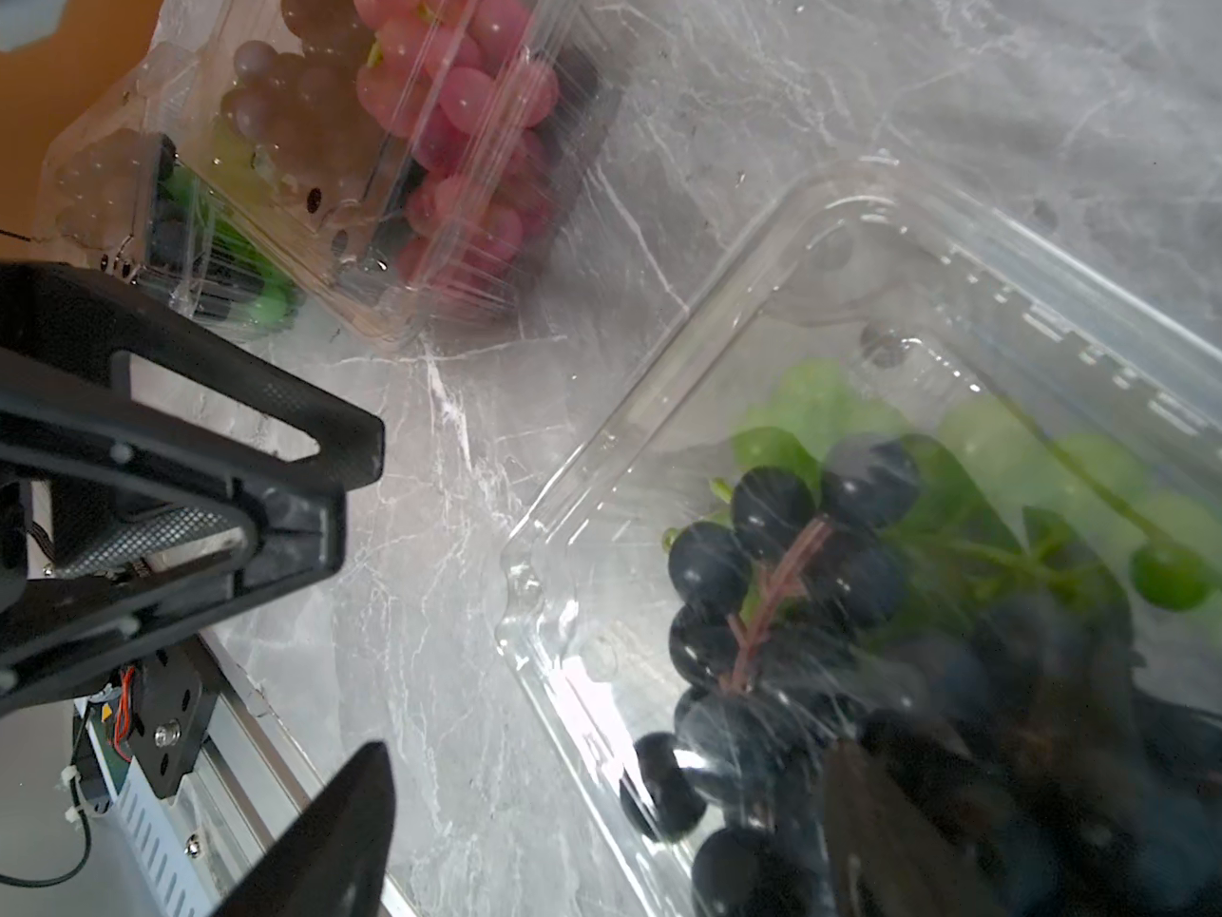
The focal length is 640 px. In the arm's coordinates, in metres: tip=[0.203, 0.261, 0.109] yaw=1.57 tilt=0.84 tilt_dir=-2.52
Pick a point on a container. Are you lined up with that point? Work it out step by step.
Container: pixel (1168, 649)
Going straight down, the gripper lands at: (712, 721)
Gap right in the picture ≈ 0.079 m
Gap up in the picture ≈ 0.012 m
Picture right, in the arm's axes = (cos(yaw), sin(yaw)) = (cos(1.57), sin(1.57)) = (0.001, 1.000)
Picture up, in the arm's axes = (-sin(yaw), cos(yaw)) = (-1.000, 0.001)
Move = gap right × picture right + gap up × picture up = 0.079 × (0.001, 1.000) + 0.012 × (-1.000, 0.001) = (-0.012, 0.079) m
Goal = tip + move = (0.203, 0.261) + (-0.012, 0.079) = (0.191, 0.340) m
Length of the move = √((-0.012)² + 0.079²) = 0.080 m
Lined up (within 0.02 m)? 0.080 ≥ 0.02, so no
